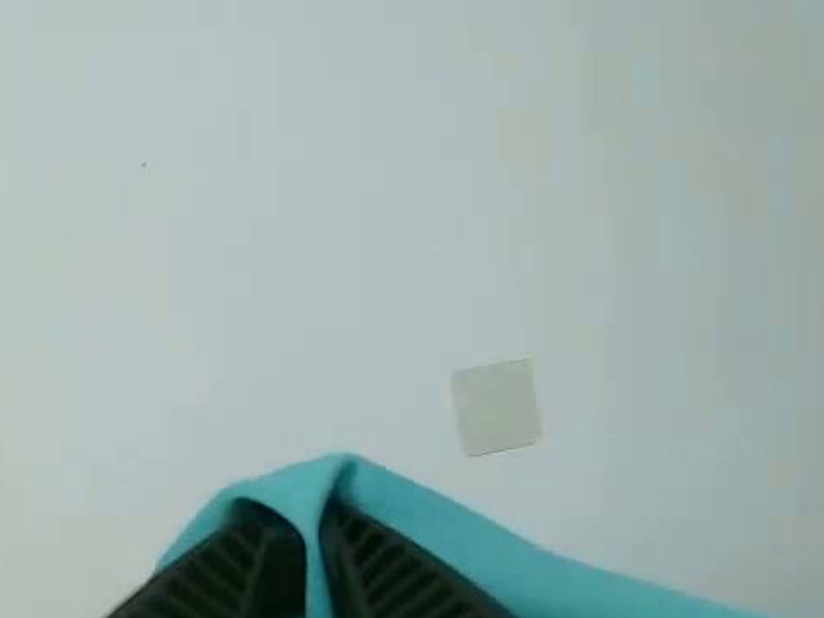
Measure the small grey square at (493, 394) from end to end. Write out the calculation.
Actual size ~ 5.3 cm
Edges: (488, 364), (503, 450)
Size in the image = sqrt((503 - 488)**2 + (450 - 364)**2) = 87 px
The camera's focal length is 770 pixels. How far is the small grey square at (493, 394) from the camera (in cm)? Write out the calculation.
Distance from the camera = focal length * actual size / size in the image = 770 * 5.3 / 87 = 46.9 cm
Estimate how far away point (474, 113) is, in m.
0.463
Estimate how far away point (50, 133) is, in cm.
40.3
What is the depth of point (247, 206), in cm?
42.7
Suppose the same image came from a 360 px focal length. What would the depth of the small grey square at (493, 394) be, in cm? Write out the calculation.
Distance from the camera = focal length * actual size / size in the image = 360 * 5.3 / 87 = 21.9 cm
